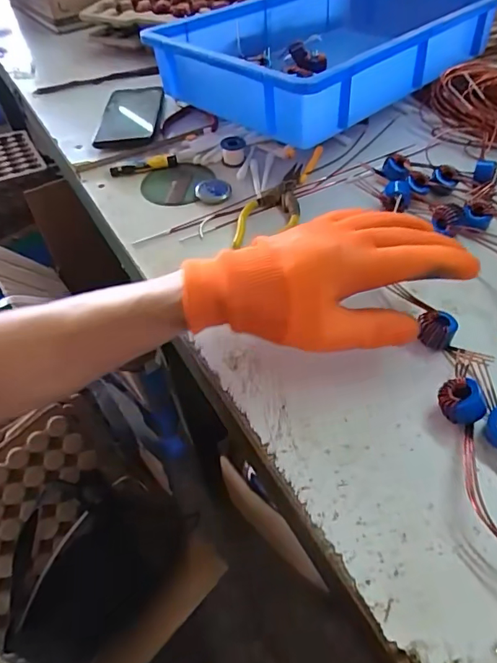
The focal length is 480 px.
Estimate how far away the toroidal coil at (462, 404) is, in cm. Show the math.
Endpoints: (438, 401), (486, 401)
True size ≈ 3.3 cm
Size in pixels = 486 - 438 = 48 px
Distance = focal length * true size / size in pixels = 480 * 3.3 / 48 = 33.0 cm
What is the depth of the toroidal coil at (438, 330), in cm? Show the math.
Endpoints: (437, 310), (437, 351)
True size ≈ 3.2 cm
Size in pixels = 351 - 310 = 41 px
Distance = focal length * true size / size in pixels = 480 * 3.2 / 41 = 37.5 cm
